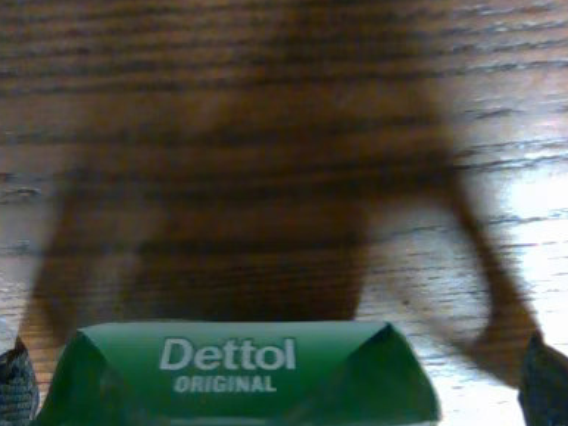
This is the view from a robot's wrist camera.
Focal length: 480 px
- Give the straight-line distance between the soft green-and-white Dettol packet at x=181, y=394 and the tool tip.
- roughly 3.0 cm
